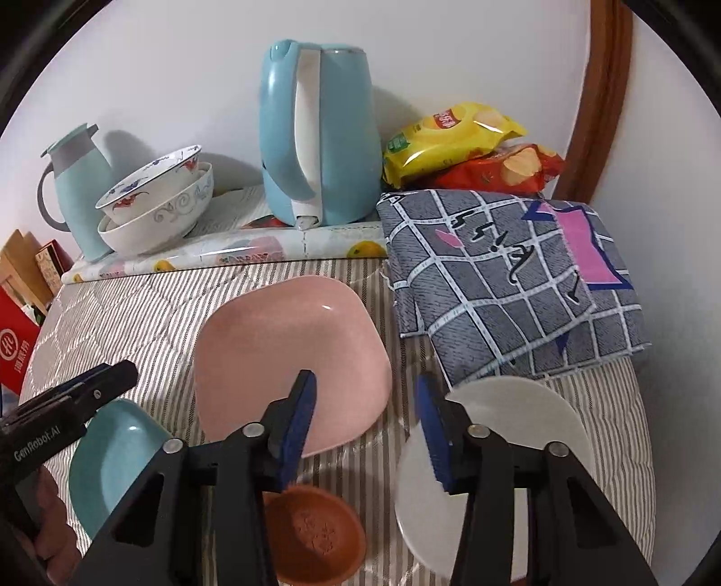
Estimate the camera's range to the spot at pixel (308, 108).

0.197 metres.

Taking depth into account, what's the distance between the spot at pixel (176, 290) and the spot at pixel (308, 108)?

0.239 metres.

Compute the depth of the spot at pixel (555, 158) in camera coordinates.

0.229 metres.

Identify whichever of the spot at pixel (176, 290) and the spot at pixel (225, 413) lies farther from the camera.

The spot at pixel (176, 290).

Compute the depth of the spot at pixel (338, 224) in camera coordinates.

0.289 metres.

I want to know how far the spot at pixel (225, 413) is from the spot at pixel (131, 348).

0.161 metres.

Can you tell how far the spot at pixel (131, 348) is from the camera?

0.220 metres.

